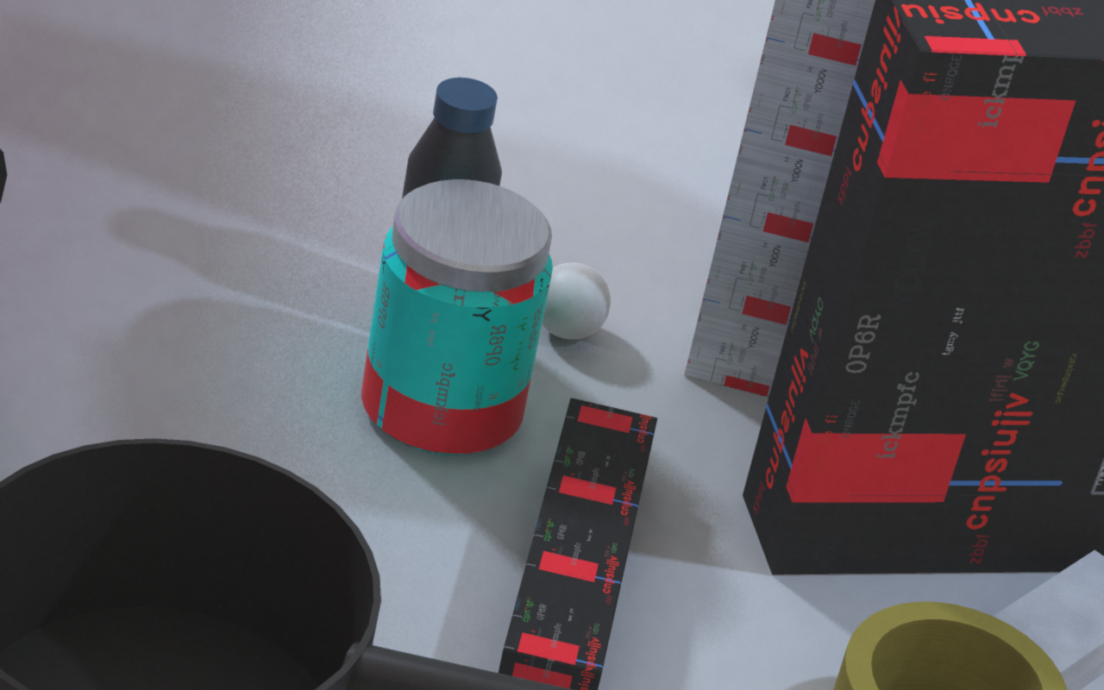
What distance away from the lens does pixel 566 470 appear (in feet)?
3.951

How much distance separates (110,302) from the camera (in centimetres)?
131.3

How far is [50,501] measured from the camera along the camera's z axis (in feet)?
3.532

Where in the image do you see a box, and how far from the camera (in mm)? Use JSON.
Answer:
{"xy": [580, 548], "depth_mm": 1162}

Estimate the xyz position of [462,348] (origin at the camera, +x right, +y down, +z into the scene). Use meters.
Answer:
(-0.042, 0.001, 1.212)

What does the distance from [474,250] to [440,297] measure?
2.7cm

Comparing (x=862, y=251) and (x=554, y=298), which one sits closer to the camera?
(x=862, y=251)

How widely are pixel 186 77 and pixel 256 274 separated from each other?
193 mm

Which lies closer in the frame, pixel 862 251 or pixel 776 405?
pixel 862 251

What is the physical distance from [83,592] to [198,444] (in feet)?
0.297

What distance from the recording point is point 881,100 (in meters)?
1.097

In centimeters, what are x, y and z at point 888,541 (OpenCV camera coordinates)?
(15.9, 9.3, 122.7)

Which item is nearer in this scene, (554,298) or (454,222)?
(454,222)

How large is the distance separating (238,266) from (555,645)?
13.44 inches

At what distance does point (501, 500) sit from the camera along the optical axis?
1.238m

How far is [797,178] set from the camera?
4.136 ft

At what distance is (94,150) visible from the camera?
1420 millimetres

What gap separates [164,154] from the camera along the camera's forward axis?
4.683 feet
